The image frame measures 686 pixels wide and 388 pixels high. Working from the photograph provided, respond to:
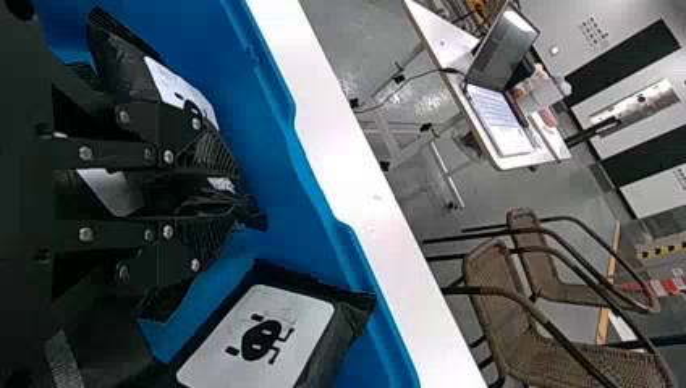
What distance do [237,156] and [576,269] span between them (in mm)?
1438

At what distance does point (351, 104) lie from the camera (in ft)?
4.30

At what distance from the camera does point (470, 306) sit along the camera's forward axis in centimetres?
191.0

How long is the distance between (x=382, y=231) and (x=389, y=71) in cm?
235.1

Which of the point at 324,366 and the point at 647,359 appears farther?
the point at 647,359

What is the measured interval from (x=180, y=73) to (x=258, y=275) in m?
0.17

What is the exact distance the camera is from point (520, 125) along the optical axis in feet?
4.17

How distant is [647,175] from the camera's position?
7847 millimetres

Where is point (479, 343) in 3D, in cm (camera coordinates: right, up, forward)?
(63.1, -72.9, 168.1)

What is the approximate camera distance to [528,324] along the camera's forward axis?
4.402 ft

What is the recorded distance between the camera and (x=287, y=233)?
234 mm

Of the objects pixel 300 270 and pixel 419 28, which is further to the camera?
pixel 419 28

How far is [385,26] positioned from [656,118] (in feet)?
26.23

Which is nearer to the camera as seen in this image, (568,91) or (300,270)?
(300,270)

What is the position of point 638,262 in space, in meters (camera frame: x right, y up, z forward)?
(5.223, -1.271, 6.276)

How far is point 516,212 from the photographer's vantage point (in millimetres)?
1654

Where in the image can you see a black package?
(217, 202)

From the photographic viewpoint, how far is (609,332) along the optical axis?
340.0cm
